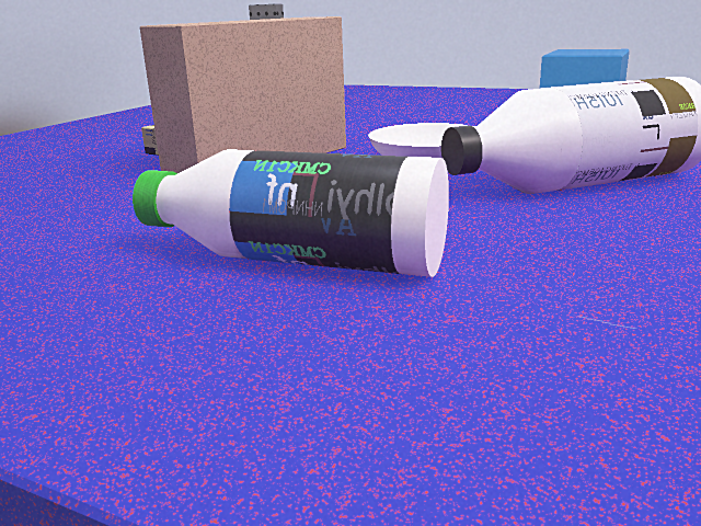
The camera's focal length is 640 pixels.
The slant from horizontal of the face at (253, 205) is 72°.
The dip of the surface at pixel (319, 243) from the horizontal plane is 74°.
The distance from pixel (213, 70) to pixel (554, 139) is 9.4 inches.
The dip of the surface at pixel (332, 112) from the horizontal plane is 90°.
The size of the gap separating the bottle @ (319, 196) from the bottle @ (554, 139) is 3.0 inches.
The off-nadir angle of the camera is 68°.
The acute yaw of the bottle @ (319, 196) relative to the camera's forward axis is 71°.
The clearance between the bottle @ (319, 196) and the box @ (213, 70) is 4.1 inches.
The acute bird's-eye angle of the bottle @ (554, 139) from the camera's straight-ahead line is 71°.
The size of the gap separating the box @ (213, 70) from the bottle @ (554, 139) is 6.2 inches.
